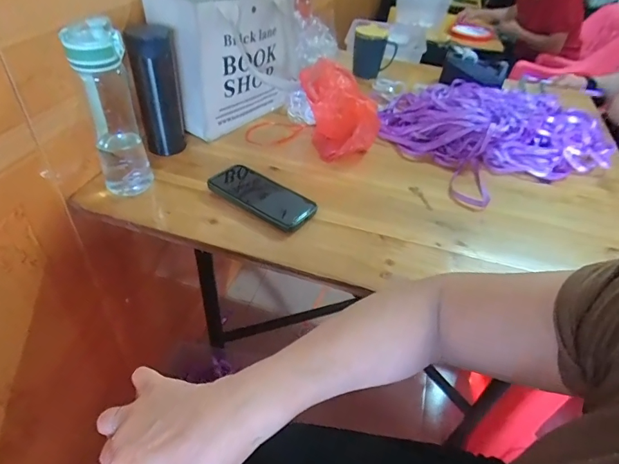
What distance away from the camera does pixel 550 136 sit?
30.15 inches

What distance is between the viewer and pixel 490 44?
92.98 inches

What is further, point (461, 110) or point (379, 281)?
point (461, 110)

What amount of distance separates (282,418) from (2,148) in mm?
461

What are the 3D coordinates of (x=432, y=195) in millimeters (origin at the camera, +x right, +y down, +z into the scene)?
(202, -61, 668)

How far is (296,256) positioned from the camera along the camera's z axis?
1.770 ft

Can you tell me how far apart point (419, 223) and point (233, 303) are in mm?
915

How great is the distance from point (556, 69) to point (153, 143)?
7.472 ft

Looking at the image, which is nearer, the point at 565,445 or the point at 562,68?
the point at 565,445

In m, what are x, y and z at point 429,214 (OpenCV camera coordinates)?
(0.187, -0.028, 0.636)

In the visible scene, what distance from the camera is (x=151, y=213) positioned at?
0.59m

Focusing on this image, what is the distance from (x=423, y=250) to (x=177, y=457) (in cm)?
41.2

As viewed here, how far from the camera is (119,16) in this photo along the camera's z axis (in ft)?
2.20

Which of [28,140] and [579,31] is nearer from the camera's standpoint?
[28,140]

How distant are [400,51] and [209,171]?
4.200ft

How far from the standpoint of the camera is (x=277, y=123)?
2.709ft

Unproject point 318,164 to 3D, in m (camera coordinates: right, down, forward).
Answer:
(0.016, -0.118, 0.717)

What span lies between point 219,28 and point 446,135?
435 mm

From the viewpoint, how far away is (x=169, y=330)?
1114 mm

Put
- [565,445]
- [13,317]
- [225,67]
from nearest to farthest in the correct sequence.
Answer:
[565,445]
[13,317]
[225,67]

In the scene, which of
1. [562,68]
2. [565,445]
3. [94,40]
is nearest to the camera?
[565,445]

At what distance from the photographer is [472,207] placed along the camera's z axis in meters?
0.65

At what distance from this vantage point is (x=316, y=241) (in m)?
0.56
